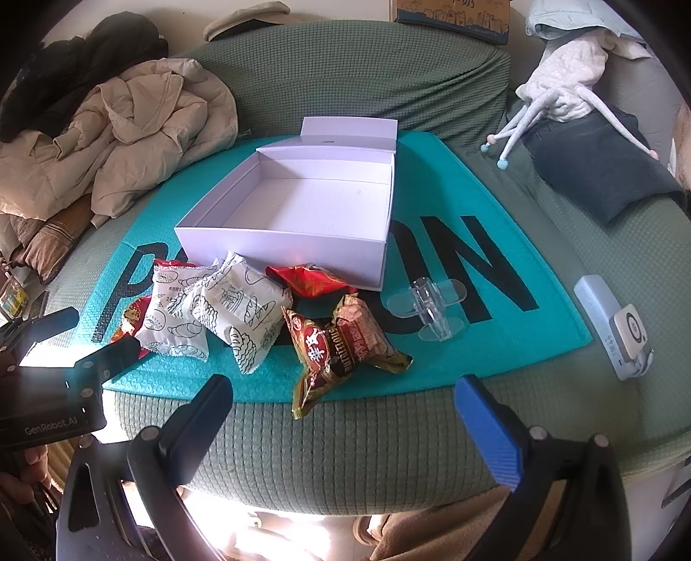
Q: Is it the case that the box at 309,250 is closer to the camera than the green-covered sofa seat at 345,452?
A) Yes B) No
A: B
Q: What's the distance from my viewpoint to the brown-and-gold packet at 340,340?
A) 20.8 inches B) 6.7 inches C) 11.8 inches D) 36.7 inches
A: B
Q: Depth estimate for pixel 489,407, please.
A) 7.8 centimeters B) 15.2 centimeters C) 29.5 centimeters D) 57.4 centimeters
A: A
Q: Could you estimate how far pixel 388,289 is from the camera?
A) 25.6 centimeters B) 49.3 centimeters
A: A
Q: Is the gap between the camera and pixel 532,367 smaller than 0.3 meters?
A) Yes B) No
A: A
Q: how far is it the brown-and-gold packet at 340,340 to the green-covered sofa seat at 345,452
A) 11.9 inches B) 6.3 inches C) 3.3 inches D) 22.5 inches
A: C
